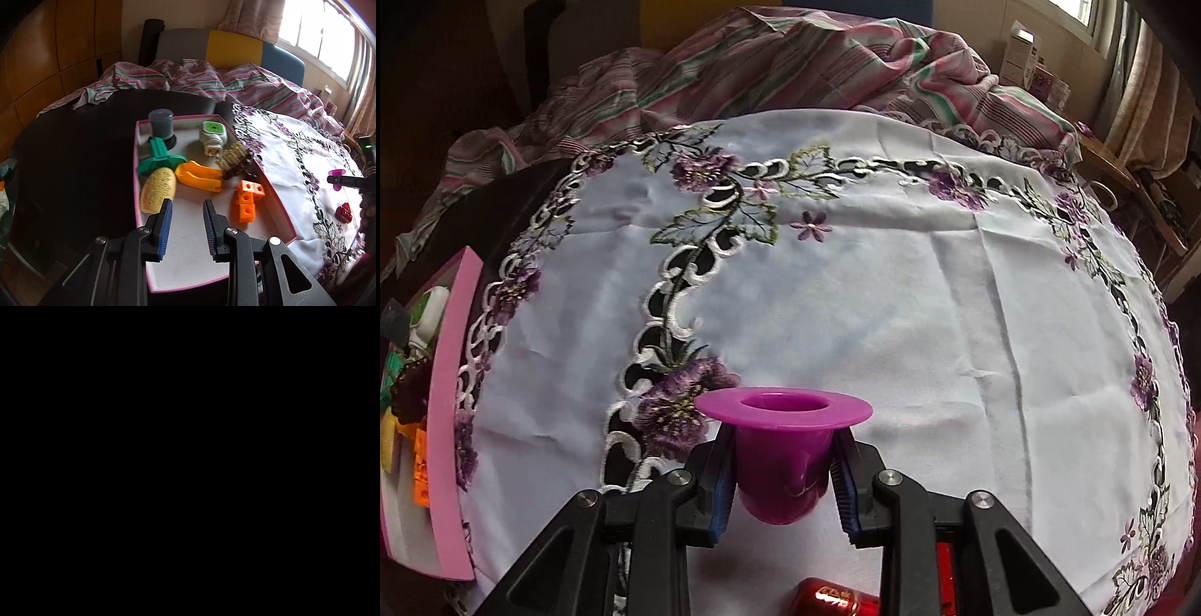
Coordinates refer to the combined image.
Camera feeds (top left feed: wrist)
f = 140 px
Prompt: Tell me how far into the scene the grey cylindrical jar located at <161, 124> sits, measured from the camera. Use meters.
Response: 0.239 meters

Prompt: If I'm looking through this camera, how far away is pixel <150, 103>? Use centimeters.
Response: 43.5 centimeters

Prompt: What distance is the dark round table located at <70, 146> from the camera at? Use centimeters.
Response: 27.7 centimeters

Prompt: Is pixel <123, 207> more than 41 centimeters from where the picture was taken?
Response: No

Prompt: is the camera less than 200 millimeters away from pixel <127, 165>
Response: No

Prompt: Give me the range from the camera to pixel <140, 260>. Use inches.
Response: 2.1 inches

